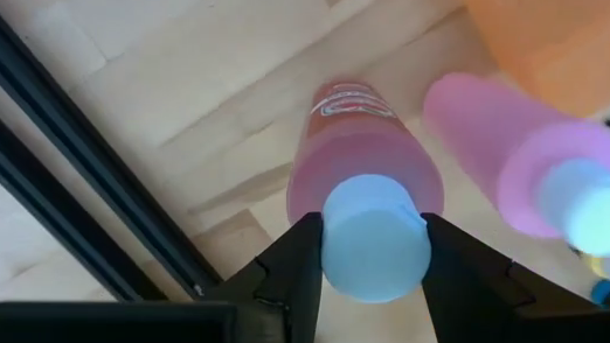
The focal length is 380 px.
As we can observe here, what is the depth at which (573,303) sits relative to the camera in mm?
56

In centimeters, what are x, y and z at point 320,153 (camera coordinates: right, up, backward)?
(0.5, 0.6, -11.7)

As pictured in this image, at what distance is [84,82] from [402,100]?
22.4cm

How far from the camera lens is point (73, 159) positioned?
277 millimetres

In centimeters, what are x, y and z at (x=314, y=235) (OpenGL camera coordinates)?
(0.2, -1.5, -8.9)

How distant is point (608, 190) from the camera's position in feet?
0.36

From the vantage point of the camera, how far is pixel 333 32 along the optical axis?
0.25 m

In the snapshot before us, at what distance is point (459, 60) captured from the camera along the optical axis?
0.25m

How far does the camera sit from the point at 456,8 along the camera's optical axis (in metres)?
0.24

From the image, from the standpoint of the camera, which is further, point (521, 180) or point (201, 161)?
point (201, 161)

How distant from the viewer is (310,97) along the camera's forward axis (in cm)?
26.8

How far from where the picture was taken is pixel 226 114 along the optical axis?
0.28 meters

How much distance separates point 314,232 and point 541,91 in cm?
24.2

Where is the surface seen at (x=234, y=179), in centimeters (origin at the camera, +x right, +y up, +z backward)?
(-5.4, -0.6, -29.7)

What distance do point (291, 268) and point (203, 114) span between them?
227mm

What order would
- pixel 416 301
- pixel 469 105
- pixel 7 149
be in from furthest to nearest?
pixel 416 301 > pixel 7 149 > pixel 469 105

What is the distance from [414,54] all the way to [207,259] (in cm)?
23.3

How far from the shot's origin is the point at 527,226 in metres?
0.13

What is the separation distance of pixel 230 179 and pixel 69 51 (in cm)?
13.9

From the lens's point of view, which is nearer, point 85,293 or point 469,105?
point 469,105

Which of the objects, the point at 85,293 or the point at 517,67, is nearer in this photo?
the point at 517,67

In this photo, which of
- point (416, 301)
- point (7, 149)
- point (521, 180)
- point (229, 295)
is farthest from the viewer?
point (416, 301)

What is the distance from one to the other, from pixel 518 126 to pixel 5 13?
1.040ft
